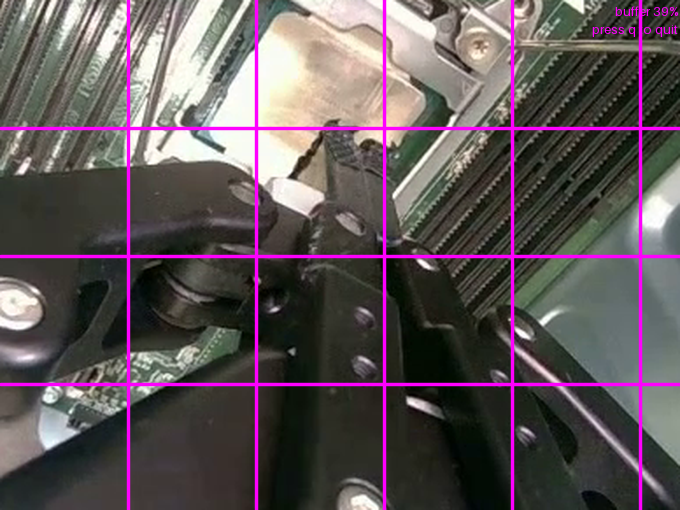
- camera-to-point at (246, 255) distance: 0.107 meters
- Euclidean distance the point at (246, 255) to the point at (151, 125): 0.082 meters
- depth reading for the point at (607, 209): 0.197 meters
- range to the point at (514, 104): 0.178 meters
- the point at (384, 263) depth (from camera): 0.126 meters
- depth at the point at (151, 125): 0.174 meters
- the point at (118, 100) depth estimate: 0.170 meters
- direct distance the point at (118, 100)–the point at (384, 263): 0.087 meters
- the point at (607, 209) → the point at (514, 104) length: 0.044 meters
